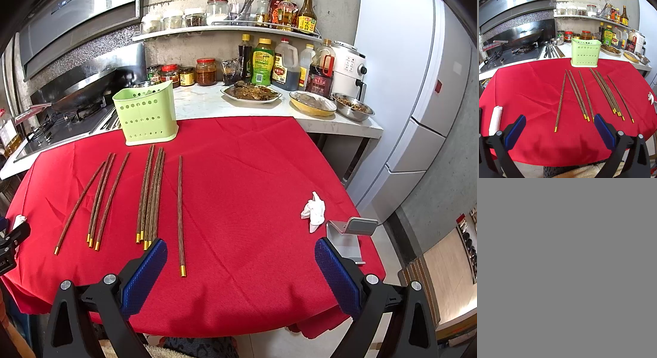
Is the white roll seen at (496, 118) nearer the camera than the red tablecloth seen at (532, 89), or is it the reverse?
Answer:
the white roll
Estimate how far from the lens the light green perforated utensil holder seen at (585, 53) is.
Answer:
~370 mm
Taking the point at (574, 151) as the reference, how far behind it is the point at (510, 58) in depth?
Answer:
~362 mm
